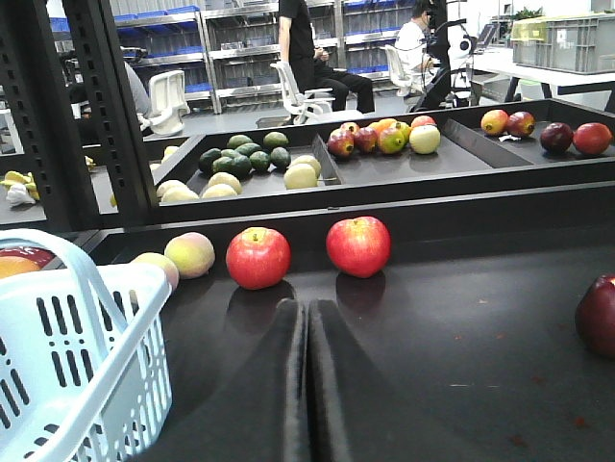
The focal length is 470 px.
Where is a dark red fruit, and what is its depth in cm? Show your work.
Position in the image: (598, 316)
Endpoints: (594, 281), (594, 352)
Apparent size = 352 - 281 = 71 px
Physical size ≈ 7.3 cm
Depth = focal length · physical size / apparent size = 470 · 7.3 / 71 = 48.3 cm
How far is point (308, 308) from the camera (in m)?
0.11
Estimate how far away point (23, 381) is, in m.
0.50
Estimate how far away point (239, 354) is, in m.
0.58
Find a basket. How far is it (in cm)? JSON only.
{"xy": [67, 357], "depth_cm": 51.3}
